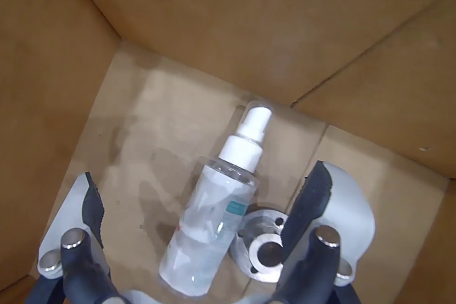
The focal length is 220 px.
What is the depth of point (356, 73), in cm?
9.5
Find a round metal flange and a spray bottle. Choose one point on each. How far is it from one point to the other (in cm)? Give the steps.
Round metal flange: pixel (255, 251), depth: about 15.5 cm
Spray bottle: pixel (203, 234), depth: about 13.9 cm
Offset in the image plane: about 4.1 cm
Depth offset = 15.5 - 13.9 = 1.6 cm
Straight-line distance = sqrt(offset in the image plane^2 + depth offset^2) = sqrt(4.1^2 + 1.6^2) = 4.4 cm
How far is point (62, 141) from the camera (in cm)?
16.3
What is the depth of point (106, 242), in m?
0.183
